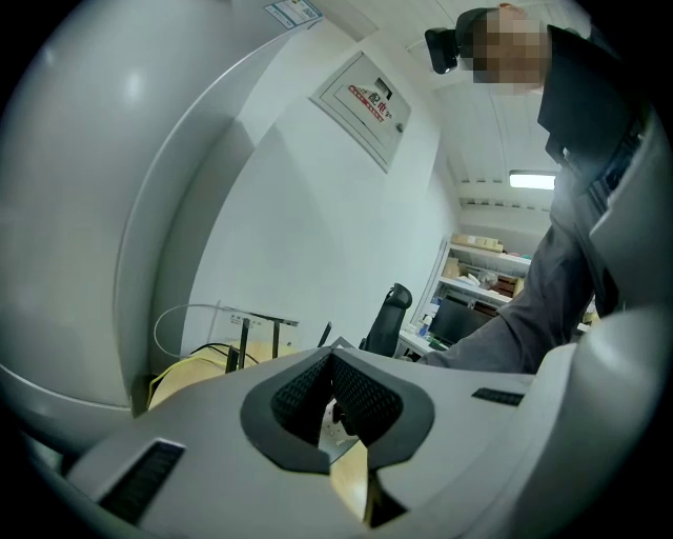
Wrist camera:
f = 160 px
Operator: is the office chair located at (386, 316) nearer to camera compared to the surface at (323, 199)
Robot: no
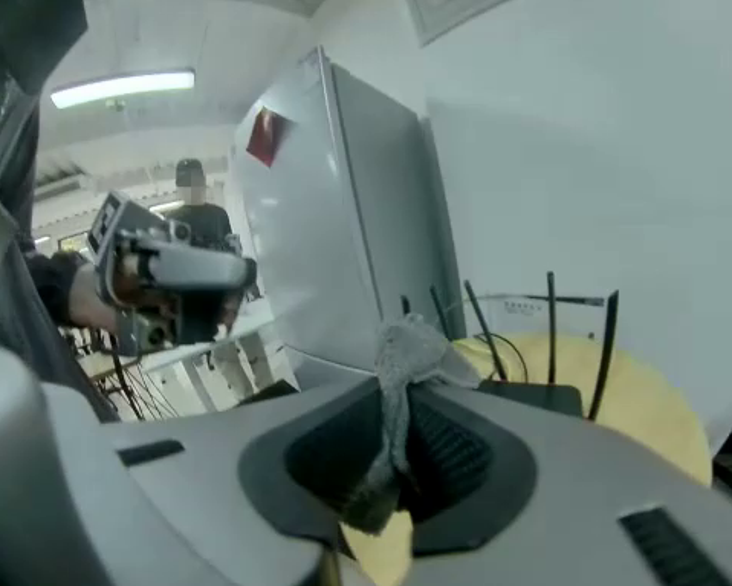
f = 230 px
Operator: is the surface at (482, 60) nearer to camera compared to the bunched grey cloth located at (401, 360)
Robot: no
